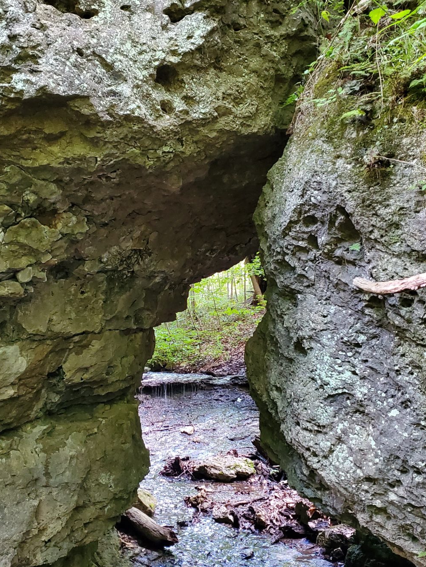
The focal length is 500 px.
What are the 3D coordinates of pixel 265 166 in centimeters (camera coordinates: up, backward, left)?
(101, -450, -46)

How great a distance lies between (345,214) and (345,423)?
1388mm

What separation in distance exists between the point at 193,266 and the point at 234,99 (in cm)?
186

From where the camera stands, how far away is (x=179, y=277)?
16.7 feet

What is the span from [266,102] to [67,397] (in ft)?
9.74

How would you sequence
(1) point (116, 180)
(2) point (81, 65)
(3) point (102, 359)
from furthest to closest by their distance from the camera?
(3) point (102, 359) → (1) point (116, 180) → (2) point (81, 65)

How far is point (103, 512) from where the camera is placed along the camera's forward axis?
440cm

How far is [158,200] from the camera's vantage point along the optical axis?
13.7ft

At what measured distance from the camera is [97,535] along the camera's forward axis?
173 inches

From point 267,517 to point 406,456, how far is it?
4.82 metres

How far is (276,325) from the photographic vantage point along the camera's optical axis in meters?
3.98

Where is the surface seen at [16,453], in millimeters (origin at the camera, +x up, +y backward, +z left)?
(-1331, -3740, 1535)

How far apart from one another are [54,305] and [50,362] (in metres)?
0.49

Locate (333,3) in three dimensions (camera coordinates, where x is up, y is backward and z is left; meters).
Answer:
(2.06, -3.93, -0.89)

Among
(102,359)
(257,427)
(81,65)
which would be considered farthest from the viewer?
(257,427)

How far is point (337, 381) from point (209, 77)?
2.29 m

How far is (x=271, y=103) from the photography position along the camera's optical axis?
400cm

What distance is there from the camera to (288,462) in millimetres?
4126

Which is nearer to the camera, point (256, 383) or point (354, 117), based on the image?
point (354, 117)

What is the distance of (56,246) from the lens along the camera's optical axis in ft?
12.3

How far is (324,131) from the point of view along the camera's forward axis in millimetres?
3457

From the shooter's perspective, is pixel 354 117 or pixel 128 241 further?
pixel 128 241
